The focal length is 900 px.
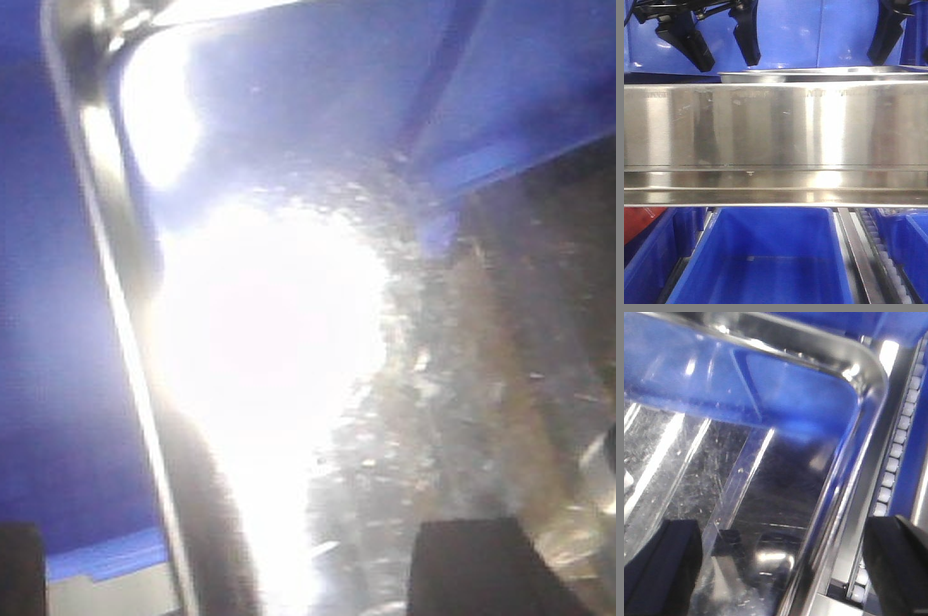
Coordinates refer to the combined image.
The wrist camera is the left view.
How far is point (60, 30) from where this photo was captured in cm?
19.4

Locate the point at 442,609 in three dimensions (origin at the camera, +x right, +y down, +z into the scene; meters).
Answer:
(0.014, 0.032, 0.098)

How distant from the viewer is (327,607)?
19.7 cm

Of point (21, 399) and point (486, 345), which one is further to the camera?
point (21, 399)

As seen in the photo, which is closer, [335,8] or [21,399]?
[335,8]

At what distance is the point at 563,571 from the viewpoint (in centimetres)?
21.4

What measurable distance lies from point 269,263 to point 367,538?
0.070 metres

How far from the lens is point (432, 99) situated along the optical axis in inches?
9.24

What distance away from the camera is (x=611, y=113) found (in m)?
0.259

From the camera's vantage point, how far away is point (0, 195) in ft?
2.460

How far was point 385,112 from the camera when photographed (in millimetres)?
236

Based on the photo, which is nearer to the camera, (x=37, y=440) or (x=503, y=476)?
(x=503, y=476)

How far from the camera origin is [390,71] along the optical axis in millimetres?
232

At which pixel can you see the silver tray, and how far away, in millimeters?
(258, 323), 217 millimeters

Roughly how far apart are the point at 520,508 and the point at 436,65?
0.361 feet

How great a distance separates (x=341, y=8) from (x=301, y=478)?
11.3cm

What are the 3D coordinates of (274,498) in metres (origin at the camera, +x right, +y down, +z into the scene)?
(-0.008, 0.043, 0.204)

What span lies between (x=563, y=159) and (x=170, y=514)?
143mm
